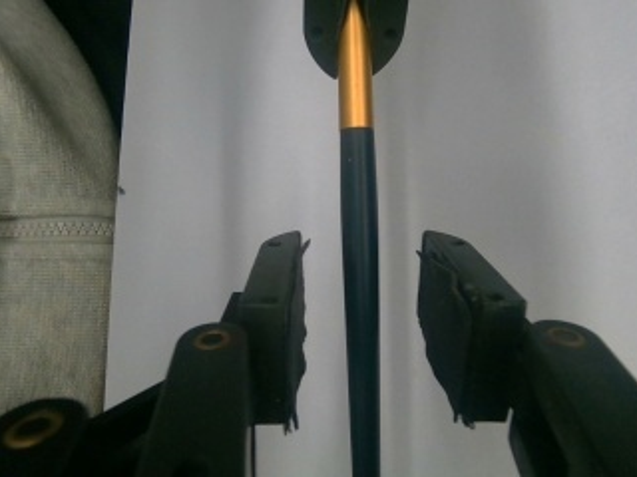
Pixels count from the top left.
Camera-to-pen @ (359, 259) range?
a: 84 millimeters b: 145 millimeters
a
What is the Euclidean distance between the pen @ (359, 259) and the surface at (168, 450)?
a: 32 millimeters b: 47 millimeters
b
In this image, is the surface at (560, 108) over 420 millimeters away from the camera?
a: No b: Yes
a
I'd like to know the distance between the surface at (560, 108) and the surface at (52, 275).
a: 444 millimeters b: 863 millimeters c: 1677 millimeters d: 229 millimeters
d
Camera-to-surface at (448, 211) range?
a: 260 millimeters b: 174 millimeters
b
